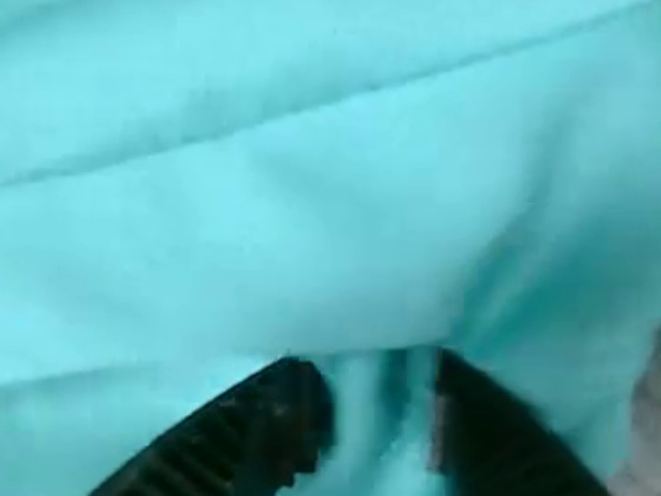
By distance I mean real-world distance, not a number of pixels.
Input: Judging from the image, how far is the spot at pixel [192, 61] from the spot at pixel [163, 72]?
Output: Taking depth into account, the spot at pixel [192, 61] and the spot at pixel [163, 72] are 0.4 cm apart.
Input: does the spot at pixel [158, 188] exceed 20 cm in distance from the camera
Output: No.
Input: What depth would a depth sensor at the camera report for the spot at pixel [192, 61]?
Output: Along the camera's viewing axis, the spot at pixel [192, 61] is 10.6 cm out.
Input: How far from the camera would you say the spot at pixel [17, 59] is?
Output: The distance between the lens and the spot at pixel [17, 59] is 11.0 cm.
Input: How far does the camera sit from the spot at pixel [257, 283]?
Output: From the viewpoint of this photo, the spot at pixel [257, 283] is 11.5 cm away.
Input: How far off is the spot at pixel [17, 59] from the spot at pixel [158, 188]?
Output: Straight-line distance, the spot at pixel [158, 188] to the spot at pixel [17, 59]: 2.4 cm.
